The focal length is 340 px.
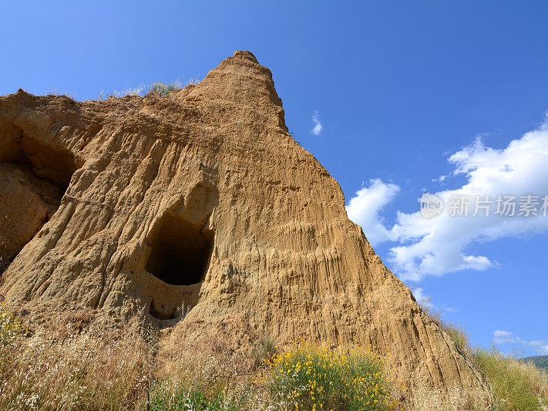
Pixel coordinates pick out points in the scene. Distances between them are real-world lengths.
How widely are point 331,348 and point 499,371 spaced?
18.5 feet

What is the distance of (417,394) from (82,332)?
7.98m

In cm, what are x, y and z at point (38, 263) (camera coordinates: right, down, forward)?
(-602, 148, 901)

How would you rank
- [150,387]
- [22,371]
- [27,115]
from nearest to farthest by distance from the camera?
[22,371] < [150,387] < [27,115]

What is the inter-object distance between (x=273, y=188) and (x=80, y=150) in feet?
21.6

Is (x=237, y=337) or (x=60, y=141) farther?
(x=60, y=141)

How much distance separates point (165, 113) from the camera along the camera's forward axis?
1328cm

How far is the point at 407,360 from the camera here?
920 centimetres

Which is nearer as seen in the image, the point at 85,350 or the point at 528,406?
the point at 85,350

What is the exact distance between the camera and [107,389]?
226 inches

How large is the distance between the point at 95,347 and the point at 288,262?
5659 mm

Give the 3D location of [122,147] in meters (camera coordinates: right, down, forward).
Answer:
(-5.12, -1.95, 11.79)

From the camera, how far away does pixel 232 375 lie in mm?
7343

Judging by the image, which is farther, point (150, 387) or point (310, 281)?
point (310, 281)

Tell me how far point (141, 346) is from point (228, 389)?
261 cm

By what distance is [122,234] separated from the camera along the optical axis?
33.1ft

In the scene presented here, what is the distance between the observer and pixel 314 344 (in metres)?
9.27

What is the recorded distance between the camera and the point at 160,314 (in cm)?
974

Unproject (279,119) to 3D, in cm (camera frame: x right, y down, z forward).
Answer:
(25, -383, 1544)

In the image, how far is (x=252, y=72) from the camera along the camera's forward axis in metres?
17.1

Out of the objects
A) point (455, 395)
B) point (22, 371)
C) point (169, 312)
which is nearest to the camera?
point (22, 371)

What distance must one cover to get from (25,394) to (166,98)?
39.0ft

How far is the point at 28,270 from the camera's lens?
29.3 ft
